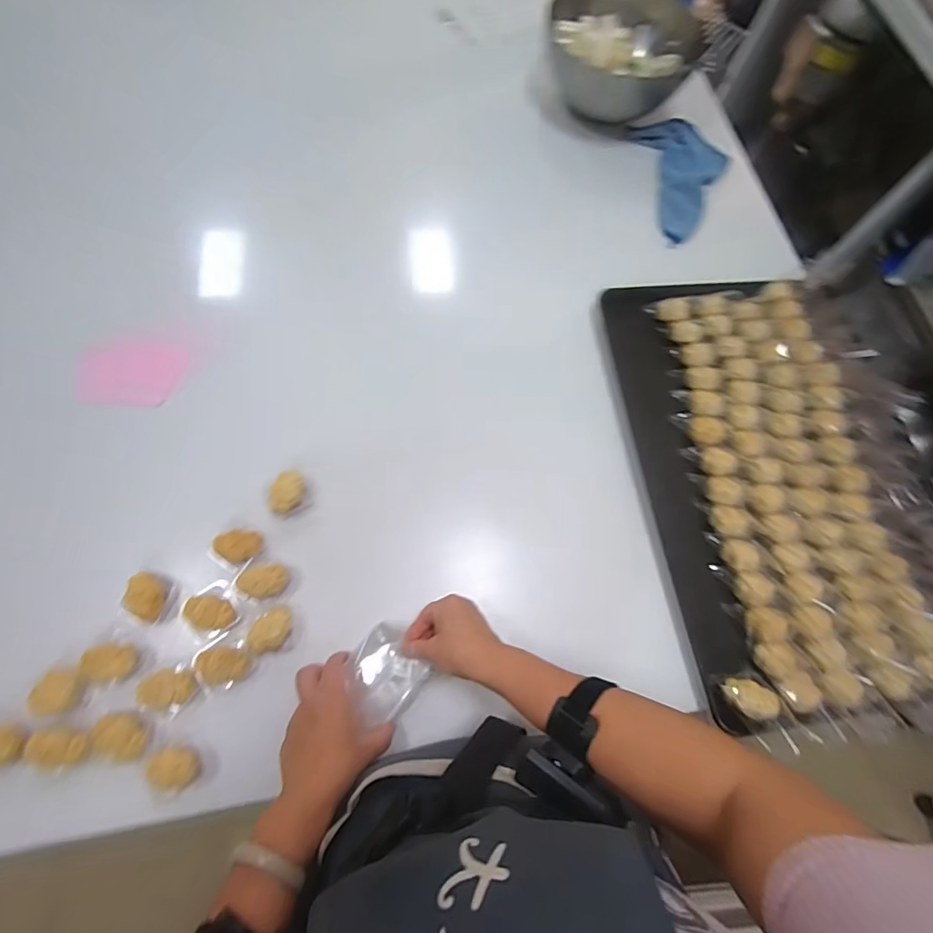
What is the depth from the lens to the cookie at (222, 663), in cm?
48.8
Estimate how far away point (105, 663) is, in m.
0.479
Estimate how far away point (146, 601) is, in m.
0.495
